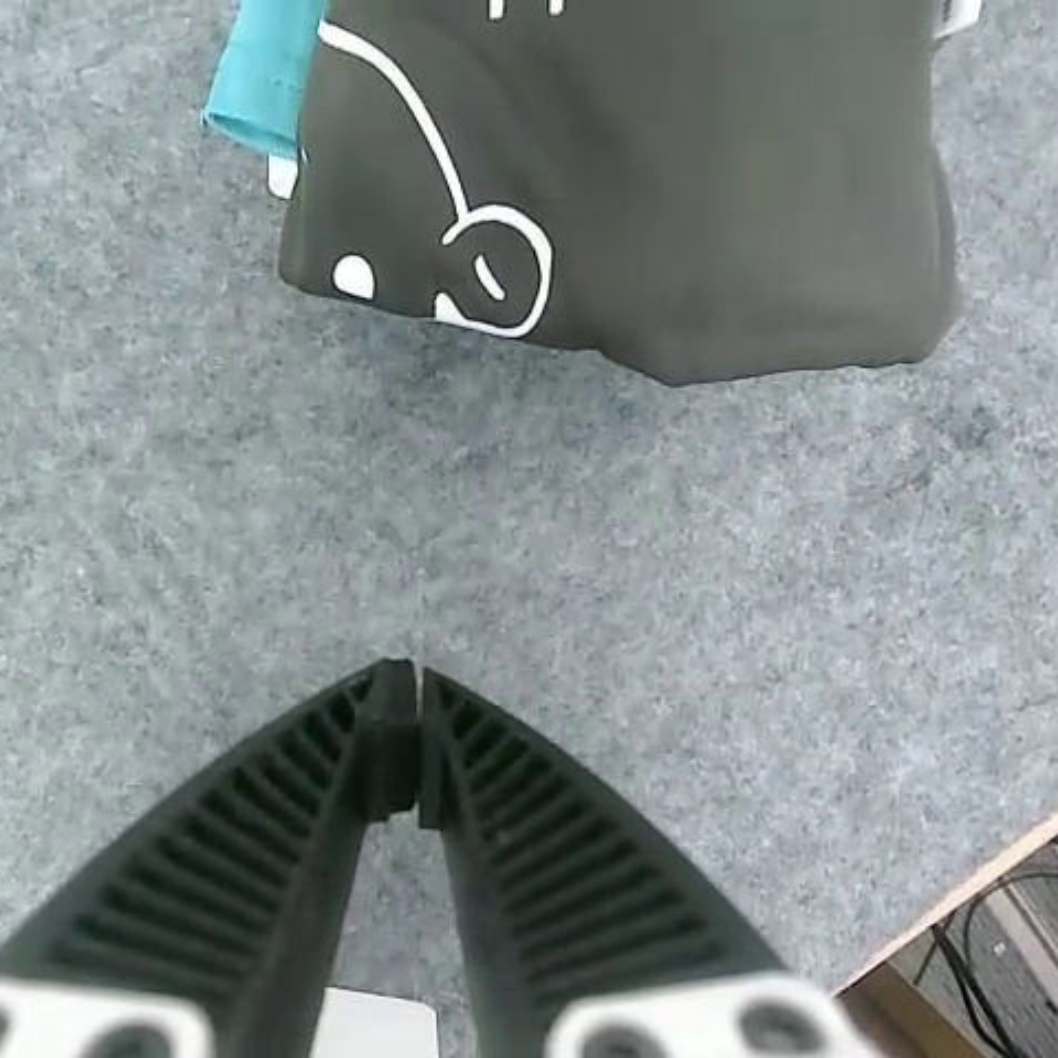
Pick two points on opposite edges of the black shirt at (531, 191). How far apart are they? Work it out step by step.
Actual size ≈ 13.9 cm
Edges: (294, 191), (944, 191)
Size in the image = 944 - 294 = 650 px
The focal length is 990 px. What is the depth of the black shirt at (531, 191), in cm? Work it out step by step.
Distance = focal length * actual size / size in the image = 990 * 13.9 / 650 = 21.2 cm
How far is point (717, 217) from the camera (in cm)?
20.9
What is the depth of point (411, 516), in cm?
26.6
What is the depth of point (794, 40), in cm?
20.2
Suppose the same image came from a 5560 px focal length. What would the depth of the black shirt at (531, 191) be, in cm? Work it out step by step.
Distance = focal length * actual size / size in the image = 5560 * 13.9 / 650 = 118.9 cm
